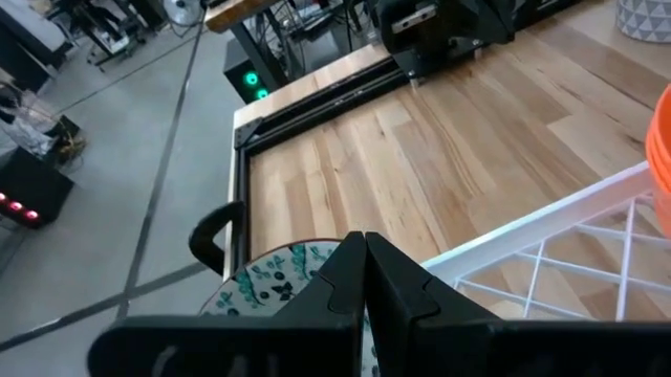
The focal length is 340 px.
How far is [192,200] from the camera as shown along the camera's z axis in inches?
83.42

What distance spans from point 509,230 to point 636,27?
43.7cm

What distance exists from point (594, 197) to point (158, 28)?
6112 mm

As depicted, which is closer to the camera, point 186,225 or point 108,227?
point 186,225

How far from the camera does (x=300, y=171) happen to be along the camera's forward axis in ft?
1.76

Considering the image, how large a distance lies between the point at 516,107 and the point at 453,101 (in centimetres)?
8.8

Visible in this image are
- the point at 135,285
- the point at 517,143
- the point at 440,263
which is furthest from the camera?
the point at 135,285

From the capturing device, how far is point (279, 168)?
565 mm

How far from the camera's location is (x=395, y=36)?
362mm

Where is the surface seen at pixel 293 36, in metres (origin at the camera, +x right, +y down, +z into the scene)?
(-0.338, -1.165, 2.534)

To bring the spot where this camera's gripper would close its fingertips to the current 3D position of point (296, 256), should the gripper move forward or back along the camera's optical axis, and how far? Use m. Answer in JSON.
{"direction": "forward", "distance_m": 0.039}

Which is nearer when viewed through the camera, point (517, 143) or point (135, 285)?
point (517, 143)

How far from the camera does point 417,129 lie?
49.1 cm

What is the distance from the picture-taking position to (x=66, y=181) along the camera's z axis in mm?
2908

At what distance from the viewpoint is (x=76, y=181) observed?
3.06 m

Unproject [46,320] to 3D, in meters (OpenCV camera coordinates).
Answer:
(-1.696, 0.754, 1.954)

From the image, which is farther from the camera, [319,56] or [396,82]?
[319,56]

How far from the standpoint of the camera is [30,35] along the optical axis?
4.43 metres

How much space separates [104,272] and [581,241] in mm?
2399

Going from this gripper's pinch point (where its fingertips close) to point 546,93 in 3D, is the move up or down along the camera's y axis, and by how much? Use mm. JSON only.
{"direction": "up", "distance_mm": 146}

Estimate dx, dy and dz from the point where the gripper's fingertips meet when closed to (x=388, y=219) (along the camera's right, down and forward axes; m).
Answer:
(0.051, 0.015, 0.306)

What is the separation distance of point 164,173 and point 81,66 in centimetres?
416.6

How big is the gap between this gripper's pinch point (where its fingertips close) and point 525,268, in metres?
0.27

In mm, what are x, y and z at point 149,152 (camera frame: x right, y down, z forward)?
(-1571, -326, 2808)

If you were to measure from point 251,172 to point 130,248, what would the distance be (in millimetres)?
1891

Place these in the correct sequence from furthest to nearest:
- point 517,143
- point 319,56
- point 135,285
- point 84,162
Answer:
point 84,162 > point 319,56 > point 135,285 > point 517,143

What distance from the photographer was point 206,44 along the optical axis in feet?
13.26
